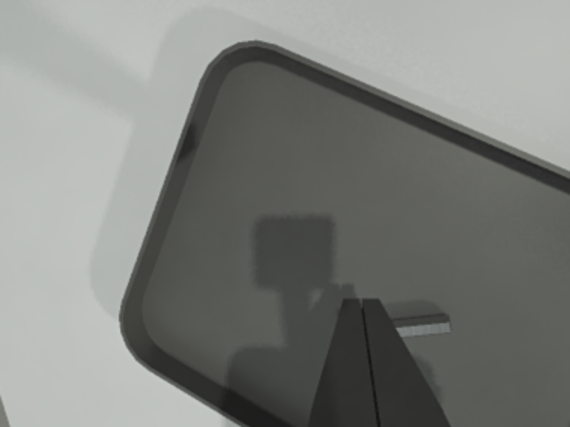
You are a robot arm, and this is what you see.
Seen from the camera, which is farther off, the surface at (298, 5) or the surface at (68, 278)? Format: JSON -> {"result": "surface at (68, 278)"}
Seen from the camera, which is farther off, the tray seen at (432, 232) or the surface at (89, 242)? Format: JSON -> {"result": "surface at (89, 242)"}
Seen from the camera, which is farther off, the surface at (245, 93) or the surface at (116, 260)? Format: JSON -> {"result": "surface at (116, 260)"}
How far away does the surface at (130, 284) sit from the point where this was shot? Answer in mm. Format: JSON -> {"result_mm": 212}
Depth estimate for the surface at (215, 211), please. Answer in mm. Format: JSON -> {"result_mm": 210}
